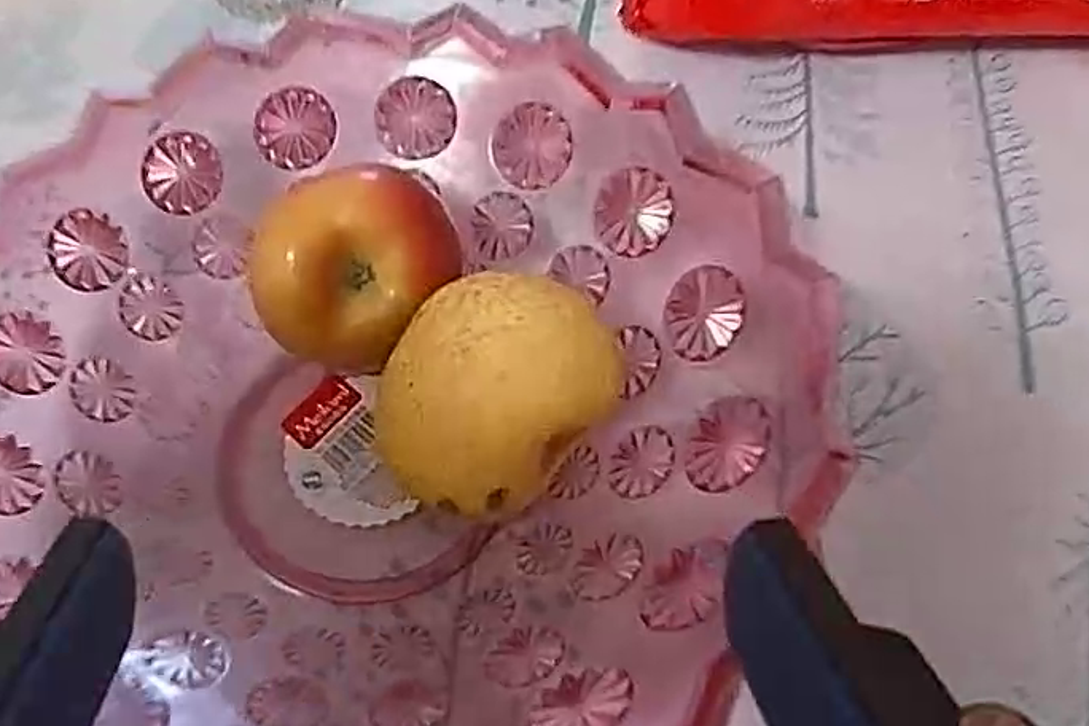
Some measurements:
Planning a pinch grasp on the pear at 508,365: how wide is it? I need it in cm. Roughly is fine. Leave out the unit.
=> 7
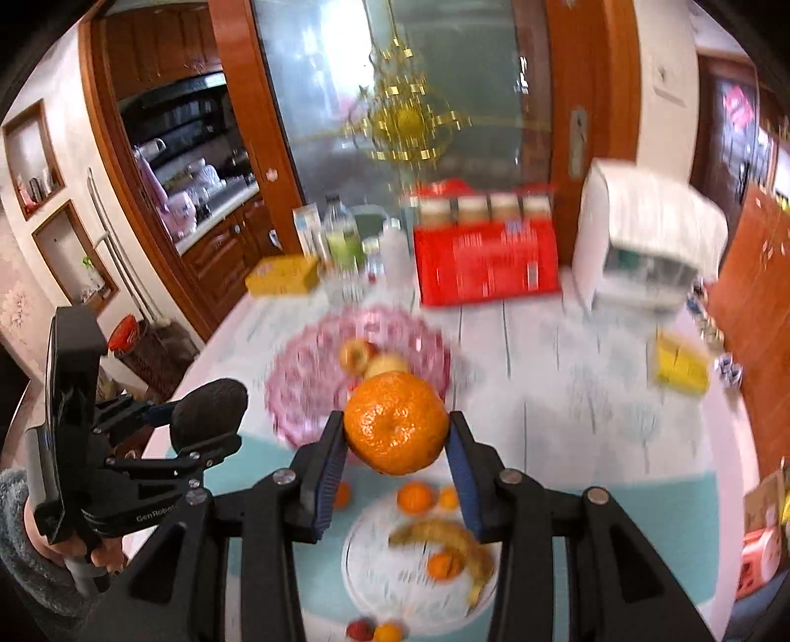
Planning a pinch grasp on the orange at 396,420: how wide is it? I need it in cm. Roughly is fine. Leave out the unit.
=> 4
